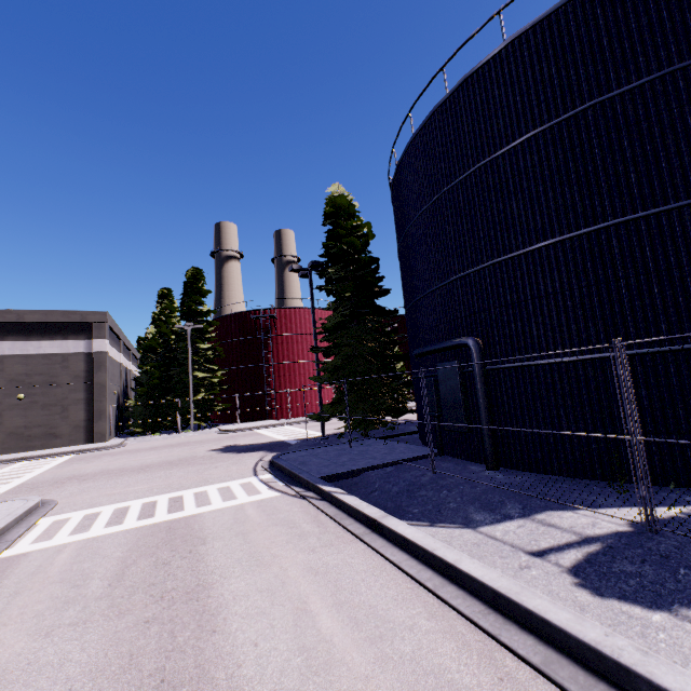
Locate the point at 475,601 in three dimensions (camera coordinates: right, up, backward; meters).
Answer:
(1.64, -3.23, -4.35)

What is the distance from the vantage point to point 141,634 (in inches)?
174

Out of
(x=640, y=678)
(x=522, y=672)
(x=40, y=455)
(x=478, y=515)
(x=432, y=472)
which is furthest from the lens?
(x=40, y=455)

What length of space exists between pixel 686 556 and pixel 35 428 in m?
36.1

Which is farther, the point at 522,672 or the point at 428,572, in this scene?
the point at 428,572

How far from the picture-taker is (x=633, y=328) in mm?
7926

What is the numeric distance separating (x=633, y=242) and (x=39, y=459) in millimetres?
32609

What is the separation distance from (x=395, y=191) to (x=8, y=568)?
56.7 ft

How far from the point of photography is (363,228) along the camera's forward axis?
20.1 meters

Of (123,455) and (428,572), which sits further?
(123,455)

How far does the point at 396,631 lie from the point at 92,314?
3367 cm

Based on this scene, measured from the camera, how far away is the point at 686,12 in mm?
7738

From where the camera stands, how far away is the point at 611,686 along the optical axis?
3.05 m

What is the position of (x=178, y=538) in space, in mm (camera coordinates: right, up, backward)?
(-3604, -4164, -7465)

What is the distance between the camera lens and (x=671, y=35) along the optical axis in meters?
7.82

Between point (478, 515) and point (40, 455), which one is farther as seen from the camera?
point (40, 455)

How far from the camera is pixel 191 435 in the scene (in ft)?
97.3

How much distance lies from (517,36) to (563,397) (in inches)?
399

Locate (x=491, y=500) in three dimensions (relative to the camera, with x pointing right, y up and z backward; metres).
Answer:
(3.29, -3.49, -7.78)

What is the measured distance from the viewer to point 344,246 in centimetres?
1883

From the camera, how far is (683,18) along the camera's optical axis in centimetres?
775

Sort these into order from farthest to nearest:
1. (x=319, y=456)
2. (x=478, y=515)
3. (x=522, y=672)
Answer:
(x=319, y=456)
(x=478, y=515)
(x=522, y=672)

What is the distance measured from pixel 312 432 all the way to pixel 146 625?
1959 centimetres
